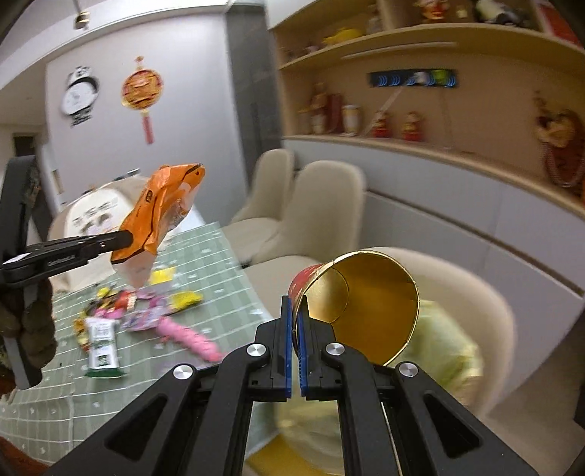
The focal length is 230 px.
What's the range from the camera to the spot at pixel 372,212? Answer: ~0.98 meters
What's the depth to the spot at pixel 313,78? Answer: ~1.29 meters
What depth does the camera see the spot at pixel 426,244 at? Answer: ~0.77 meters
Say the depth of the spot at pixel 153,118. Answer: ~1.60 meters
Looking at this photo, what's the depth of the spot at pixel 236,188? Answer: ~2.27 meters
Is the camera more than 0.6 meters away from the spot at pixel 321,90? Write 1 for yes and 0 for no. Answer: 1
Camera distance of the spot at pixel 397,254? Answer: ~0.34 meters
